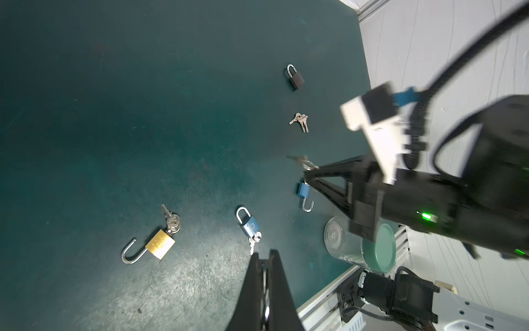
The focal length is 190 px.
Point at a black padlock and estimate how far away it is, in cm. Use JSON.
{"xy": [296, 79], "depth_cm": 41.2}
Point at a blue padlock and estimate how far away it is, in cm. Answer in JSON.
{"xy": [302, 191], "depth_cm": 38.0}
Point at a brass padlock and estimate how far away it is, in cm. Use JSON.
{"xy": [158, 245], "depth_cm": 23.1}
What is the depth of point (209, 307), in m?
0.264
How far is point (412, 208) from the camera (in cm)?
18.0
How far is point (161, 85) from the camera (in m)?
0.266
